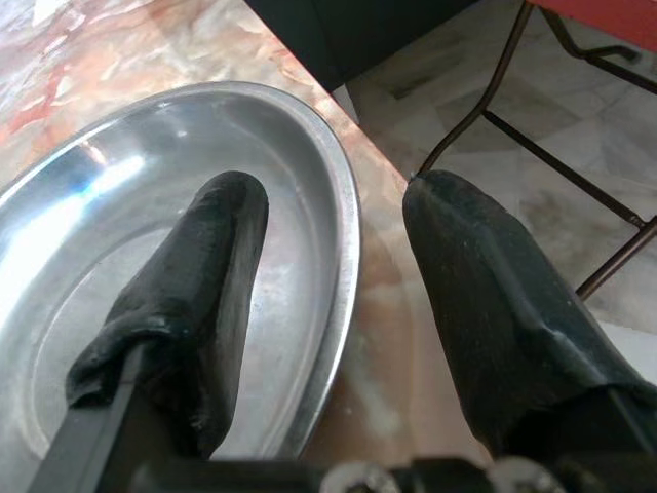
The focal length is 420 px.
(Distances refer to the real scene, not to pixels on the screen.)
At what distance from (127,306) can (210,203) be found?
0.02 metres

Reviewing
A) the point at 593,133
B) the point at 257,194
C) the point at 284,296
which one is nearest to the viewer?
the point at 257,194

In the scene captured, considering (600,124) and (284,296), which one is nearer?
(284,296)

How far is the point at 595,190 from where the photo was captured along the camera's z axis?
805mm

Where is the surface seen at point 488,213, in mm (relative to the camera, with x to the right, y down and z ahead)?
(28, -5, 71)

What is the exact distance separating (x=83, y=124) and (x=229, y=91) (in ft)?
0.37

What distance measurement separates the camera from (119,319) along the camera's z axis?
0.200ft

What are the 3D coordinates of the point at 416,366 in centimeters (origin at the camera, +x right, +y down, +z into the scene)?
(2.3, 3.3, 11.0)

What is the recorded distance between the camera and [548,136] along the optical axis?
35.09 inches

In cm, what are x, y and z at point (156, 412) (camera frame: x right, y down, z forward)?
(-2.6, 2.6, 6.3)

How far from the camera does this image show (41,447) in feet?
0.46

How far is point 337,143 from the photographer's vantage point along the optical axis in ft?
0.44

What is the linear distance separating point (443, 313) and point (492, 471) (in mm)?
34

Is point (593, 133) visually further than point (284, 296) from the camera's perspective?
Yes

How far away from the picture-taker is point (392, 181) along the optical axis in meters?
0.14

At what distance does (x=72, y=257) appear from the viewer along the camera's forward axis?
180 mm

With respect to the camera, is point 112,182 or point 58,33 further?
point 58,33

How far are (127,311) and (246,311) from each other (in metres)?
0.03

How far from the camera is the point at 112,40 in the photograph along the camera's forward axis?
314 millimetres

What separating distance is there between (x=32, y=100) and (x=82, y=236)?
190 millimetres

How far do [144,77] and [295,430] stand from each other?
227 mm

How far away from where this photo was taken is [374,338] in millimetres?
120

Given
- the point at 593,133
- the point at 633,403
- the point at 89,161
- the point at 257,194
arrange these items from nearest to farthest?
the point at 633,403, the point at 257,194, the point at 89,161, the point at 593,133
